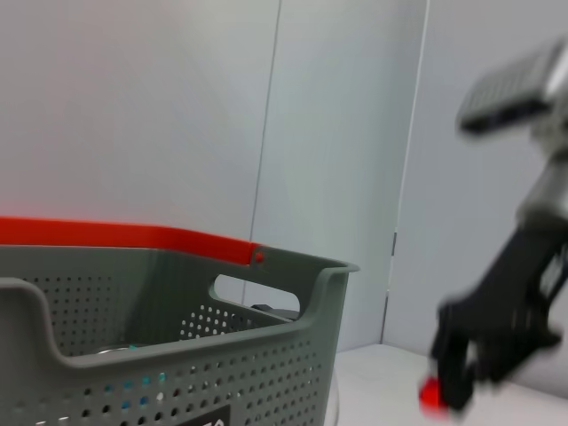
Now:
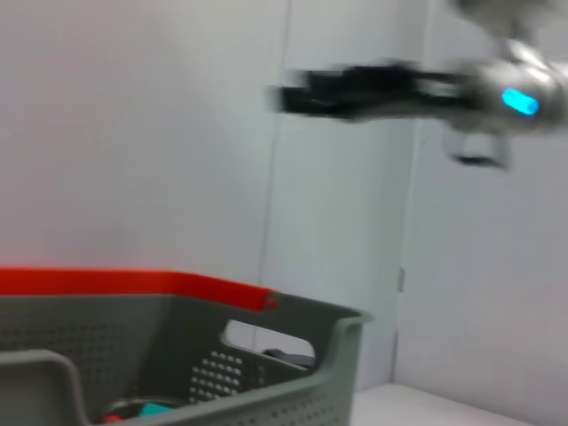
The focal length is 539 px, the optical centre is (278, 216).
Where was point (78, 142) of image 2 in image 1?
[62, 90]
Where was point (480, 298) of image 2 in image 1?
[471, 261]
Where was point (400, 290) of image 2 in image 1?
[392, 253]
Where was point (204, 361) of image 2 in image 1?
[192, 315]
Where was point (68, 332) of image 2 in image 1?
[54, 282]
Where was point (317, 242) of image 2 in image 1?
[308, 202]
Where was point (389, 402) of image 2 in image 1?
[378, 361]
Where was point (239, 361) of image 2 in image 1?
[226, 314]
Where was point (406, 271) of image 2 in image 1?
[399, 234]
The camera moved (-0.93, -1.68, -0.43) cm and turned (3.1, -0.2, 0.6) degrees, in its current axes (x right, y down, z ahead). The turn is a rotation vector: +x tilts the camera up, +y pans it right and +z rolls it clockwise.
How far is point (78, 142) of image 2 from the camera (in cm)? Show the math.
In image 1: (62, 90)
Lens distortion: small
Without the rotation = (62, 90) rotated by (-3.1, 0.2, -0.6) degrees = (65, 123)
Disparity in y = 123 - 142 = -19 px
Pixels from centre = 123 - 216 = -93 px
Depth = (focal length · move down - pixels from centre · move ahead) / disparity = (539 · (-1.68) - (-93) · (-0.43)) / (-19) = (-905.52 - 39.99) / (-19) = -945.51 / (-19) = 49.8 cm
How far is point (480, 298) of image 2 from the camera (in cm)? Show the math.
In image 1: (471, 261)
Lens distortion: small
Without the rotation = (471, 261) rotated by (-3.1, 0.2, -0.6) degrees = (475, 289)
Disparity in y = 289 - 298 = -9 px, too small to triangulate
Estimated depth ≈ 90.7 cm
